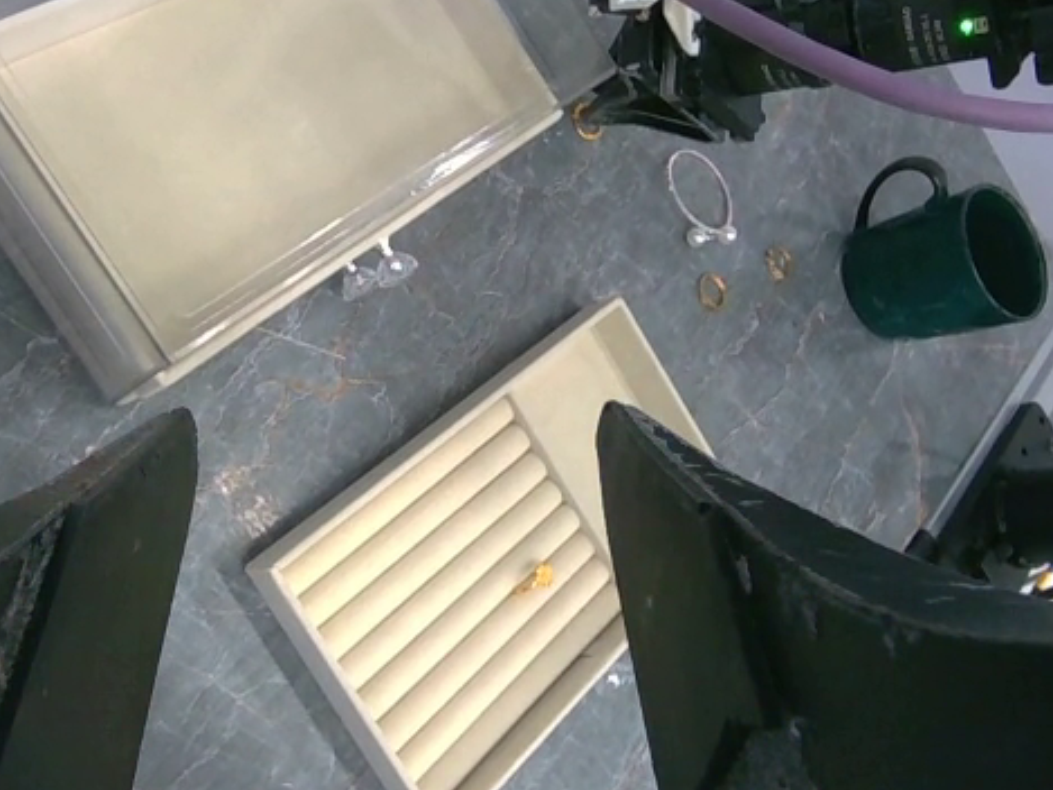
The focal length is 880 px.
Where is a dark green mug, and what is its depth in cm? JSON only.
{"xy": [957, 265], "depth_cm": 52.0}
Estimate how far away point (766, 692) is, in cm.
8.1
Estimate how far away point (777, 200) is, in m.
0.58
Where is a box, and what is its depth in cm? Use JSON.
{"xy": [194, 88], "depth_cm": 34.8}
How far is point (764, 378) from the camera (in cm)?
53.2
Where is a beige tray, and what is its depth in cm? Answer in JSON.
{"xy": [447, 669], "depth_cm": 37.5}
